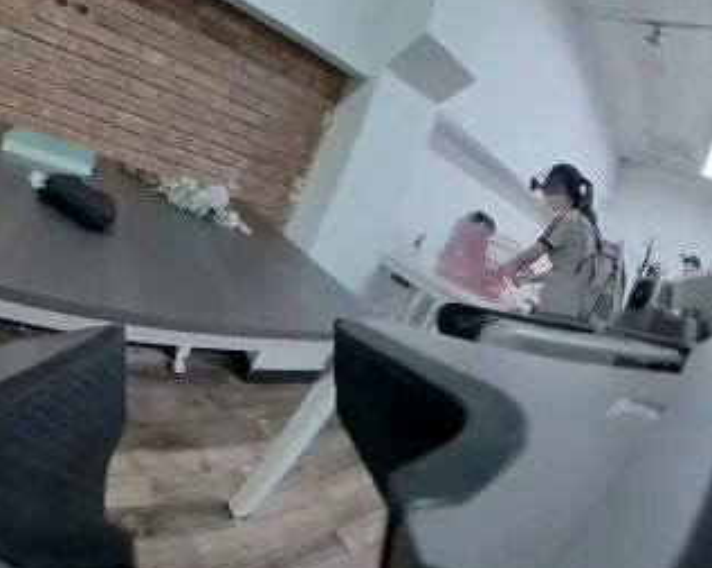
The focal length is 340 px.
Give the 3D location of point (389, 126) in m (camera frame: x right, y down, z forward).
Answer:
(0.167, -0.631, 1.340)

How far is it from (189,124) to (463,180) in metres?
1.88

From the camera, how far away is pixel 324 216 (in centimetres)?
134.6

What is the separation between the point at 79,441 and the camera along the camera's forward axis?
2.54 inches

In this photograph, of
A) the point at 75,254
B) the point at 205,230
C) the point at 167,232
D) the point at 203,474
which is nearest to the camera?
the point at 75,254

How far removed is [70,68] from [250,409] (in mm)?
1480

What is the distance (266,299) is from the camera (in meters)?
0.63

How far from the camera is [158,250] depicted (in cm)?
55.2

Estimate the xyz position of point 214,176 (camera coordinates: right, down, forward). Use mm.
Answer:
(-512, -383, 1132)

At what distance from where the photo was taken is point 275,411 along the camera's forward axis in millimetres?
1532

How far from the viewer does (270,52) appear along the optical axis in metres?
1.02

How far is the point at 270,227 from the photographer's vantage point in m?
1.09

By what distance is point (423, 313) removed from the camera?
2.38 metres

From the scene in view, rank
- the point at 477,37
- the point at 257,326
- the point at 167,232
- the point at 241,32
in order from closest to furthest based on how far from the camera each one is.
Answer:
the point at 257,326, the point at 167,232, the point at 241,32, the point at 477,37

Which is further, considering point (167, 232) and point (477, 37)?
point (477, 37)

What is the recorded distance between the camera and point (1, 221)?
0.32 metres

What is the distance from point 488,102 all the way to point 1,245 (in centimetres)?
222.3

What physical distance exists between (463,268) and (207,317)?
1489 mm

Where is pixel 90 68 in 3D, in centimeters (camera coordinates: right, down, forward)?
(-77.5, -61.2, 65.6)

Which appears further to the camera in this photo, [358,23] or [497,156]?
[497,156]

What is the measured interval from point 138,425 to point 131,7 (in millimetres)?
1416

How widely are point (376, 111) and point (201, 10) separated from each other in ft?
2.55
